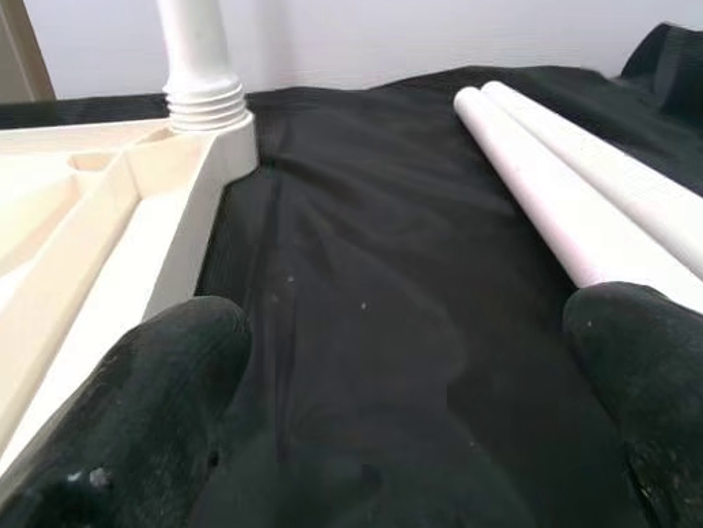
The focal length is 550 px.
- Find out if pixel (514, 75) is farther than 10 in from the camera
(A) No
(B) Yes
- (B) Yes
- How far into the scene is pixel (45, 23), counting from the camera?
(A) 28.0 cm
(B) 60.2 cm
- (B) 60.2 cm
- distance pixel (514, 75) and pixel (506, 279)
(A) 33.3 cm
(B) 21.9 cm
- (A) 33.3 cm
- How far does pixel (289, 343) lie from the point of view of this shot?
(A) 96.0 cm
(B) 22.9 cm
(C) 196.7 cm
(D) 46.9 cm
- (B) 22.9 cm
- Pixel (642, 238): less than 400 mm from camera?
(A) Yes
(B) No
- (A) Yes
